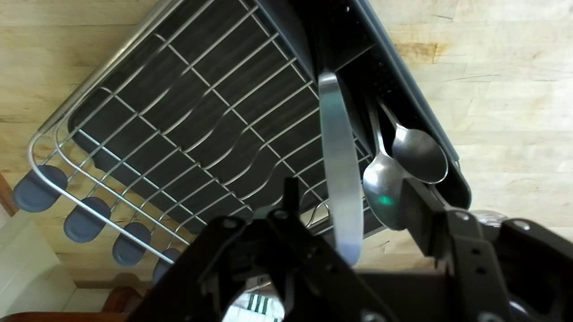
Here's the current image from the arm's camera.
* **measured depth of pixel <203, 85>:** 35.8 centimetres.
* **camera depth of the large spoon @ <382, 183>:** 25.6 centimetres.
* **the dark grey cutlery holder @ <398, 67> camera depth:** 25.4 centimetres.
* **camera range to the smaller spoon @ <421, 157>:** 25.8 centimetres.
* **pixel <294, 171> z distance from camera:** 42.4 centimetres.
